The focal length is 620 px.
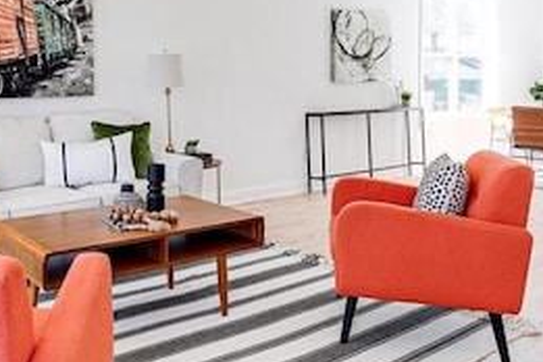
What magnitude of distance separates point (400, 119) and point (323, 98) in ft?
4.32

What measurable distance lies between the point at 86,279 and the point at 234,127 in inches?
157

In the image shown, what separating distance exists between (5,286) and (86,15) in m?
3.54

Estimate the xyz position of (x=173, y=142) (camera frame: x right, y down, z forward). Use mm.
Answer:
(-826, -320, 5200)

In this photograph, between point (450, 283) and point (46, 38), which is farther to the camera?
point (46, 38)

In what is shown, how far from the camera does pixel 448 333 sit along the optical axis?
3.28 meters

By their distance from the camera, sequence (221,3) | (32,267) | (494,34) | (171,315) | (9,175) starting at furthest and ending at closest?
(494,34) > (221,3) > (9,175) > (171,315) > (32,267)

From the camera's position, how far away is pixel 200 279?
3.67 metres

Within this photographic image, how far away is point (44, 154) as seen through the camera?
12.8 feet

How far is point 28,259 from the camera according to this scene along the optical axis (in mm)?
2617

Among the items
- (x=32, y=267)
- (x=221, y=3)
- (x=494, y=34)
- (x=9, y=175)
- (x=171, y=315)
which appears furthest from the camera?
(x=494, y=34)

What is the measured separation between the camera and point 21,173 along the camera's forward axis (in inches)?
150

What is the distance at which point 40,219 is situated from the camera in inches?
119

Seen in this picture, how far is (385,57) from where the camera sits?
23.5 ft

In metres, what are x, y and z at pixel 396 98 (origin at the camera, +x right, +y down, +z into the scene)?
(1.31, -0.95, 7.39)

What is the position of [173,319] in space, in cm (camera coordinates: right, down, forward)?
(-49, 66, 312)

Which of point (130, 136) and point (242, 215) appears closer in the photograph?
point (242, 215)

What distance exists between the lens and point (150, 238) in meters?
2.83

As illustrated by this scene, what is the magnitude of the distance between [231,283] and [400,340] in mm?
933

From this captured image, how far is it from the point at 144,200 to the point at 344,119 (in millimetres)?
3788

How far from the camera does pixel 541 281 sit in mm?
4205

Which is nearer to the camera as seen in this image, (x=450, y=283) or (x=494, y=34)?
(x=450, y=283)

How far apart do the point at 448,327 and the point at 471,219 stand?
2.41ft
